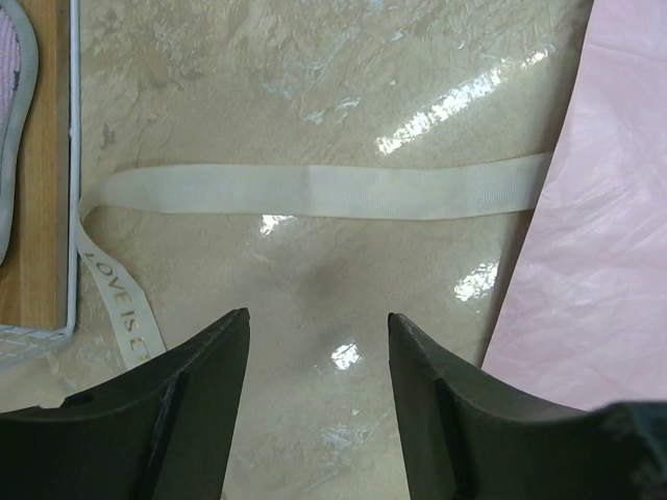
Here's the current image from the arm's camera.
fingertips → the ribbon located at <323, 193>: 7.8 cm.
